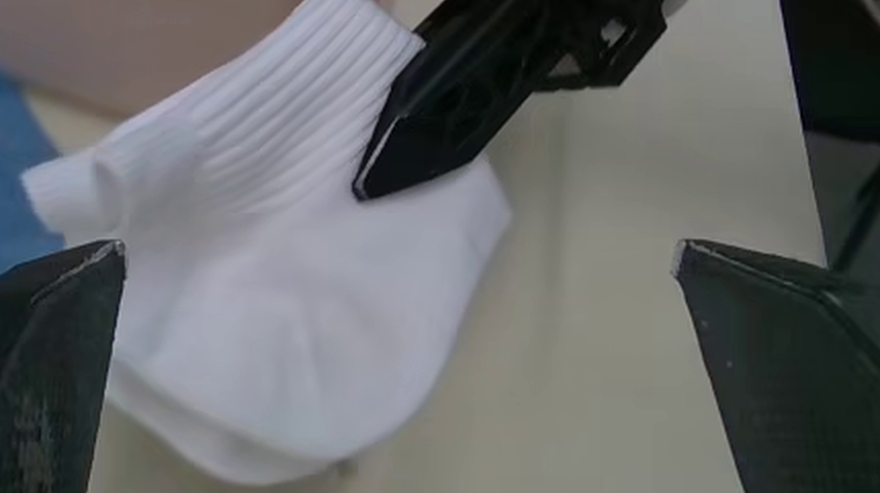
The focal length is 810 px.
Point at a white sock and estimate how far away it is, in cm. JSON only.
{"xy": [291, 311], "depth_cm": 17.8}
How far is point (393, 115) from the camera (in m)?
0.189
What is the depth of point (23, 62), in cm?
36.2
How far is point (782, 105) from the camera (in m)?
0.427
